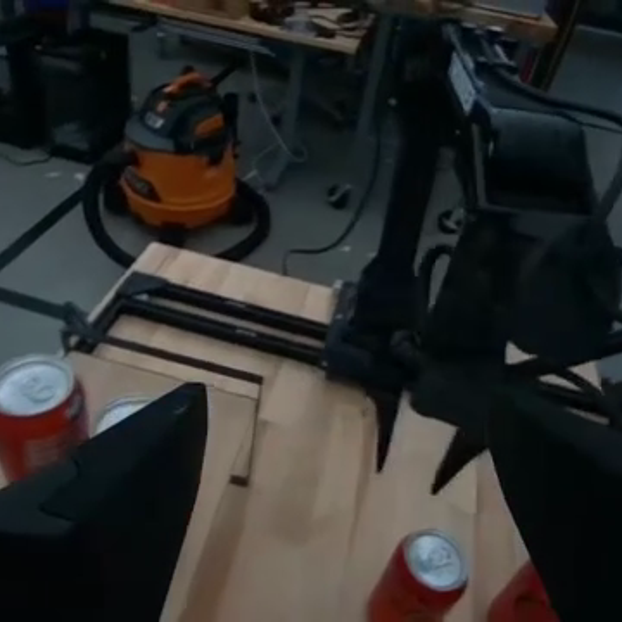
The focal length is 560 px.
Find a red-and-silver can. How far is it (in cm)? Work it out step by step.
Position in the image: (422, 584)
Edge pixels: (382, 575), (467, 575)
Size in pixels = 467 − 382 = 85 px
Physical size ≈ 7.6 cm
Distance from the camera = focal length × physical size / size in pixels = 560 × 7.6 / 85 = 50.1 cm
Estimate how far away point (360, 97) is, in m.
3.666
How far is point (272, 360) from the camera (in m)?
0.798
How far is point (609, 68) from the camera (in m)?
5.460
